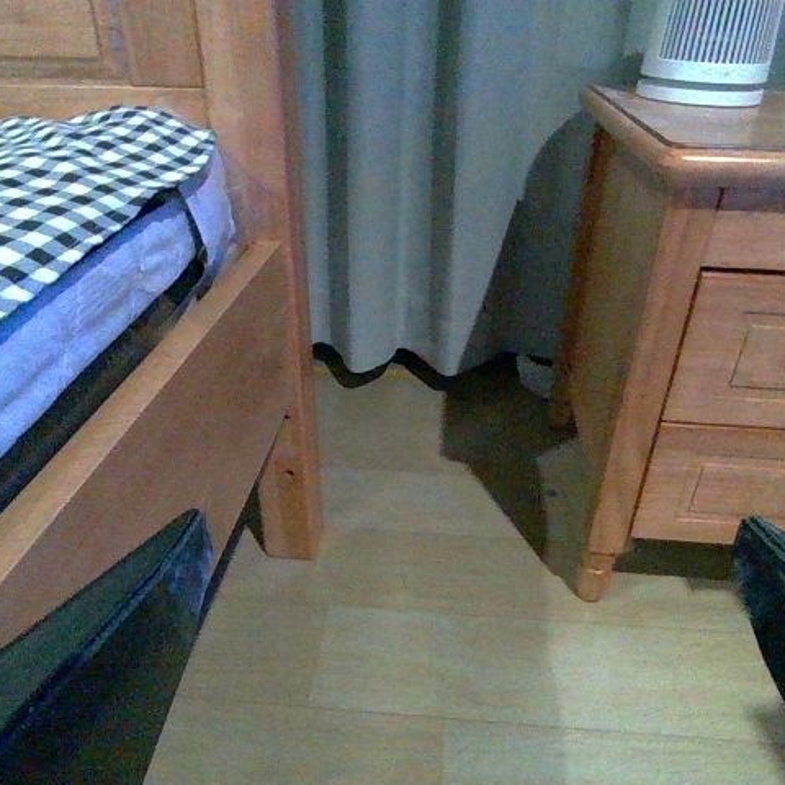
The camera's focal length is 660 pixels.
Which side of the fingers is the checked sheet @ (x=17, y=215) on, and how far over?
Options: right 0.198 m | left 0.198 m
left 0.198 m
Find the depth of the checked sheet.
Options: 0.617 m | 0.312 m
0.312 m
